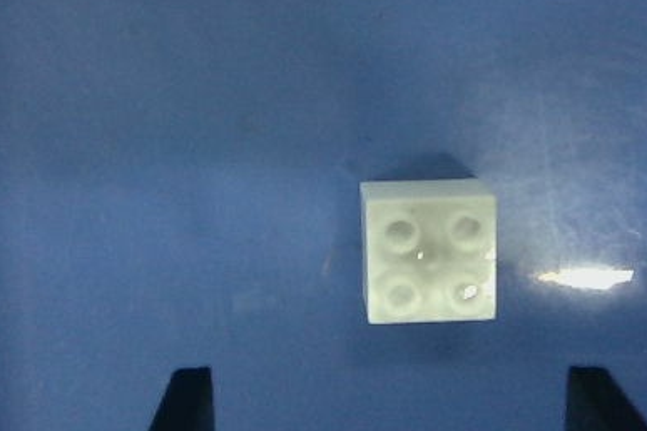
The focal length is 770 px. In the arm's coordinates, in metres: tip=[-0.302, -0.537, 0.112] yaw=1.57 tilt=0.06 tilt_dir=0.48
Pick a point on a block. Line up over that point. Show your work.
Block: pixel (428, 229)
Spot straight below the gripper: (382, 329)
Gap right in the image ~ 0.012 m
Gap up in the image ~ 0.024 m
Image right, in the arm's axes = (cos(yaw), sin(yaw)) = (cos(1.57), sin(1.57)) = (0.001, 1.000)
Image up, in the arm's axes = (-sin(yaw), cos(yaw)) = (-1.000, 0.001)
Move = gap right * image right + gap up * image up = 0.012 * (0.001, 1.000) + 0.024 * (-1.000, 0.001) = (-0.024, 0.012) m
Target = tip + move = (-0.302, -0.537) + (-0.024, 0.012) = (-0.326, -0.525) m
Distance to move = sqrt((-0.024)**2 + 0.012**2) = 0.027 m
Lined up already (within 0.02 m)? 0.027 >= 0.02, so no
